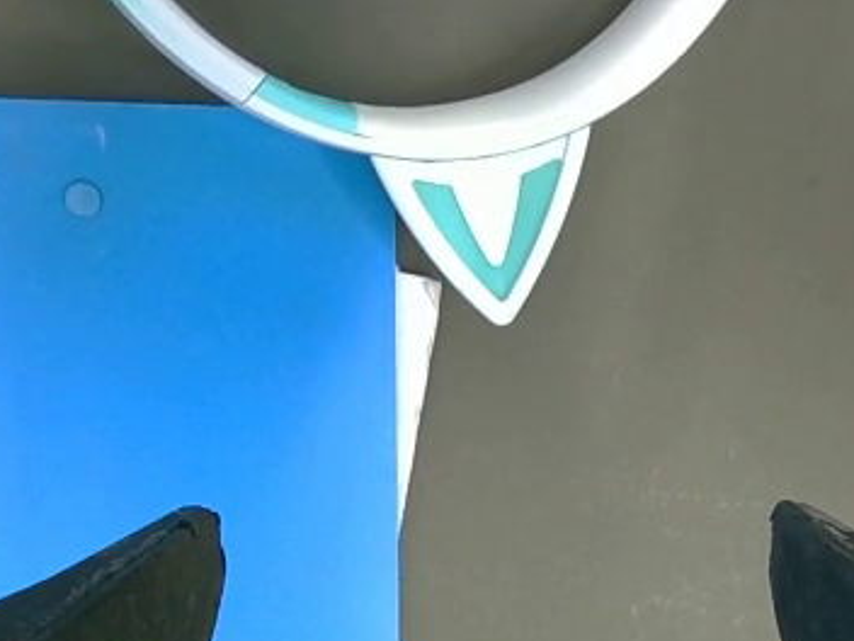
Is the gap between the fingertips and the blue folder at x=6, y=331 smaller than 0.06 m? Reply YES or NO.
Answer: NO
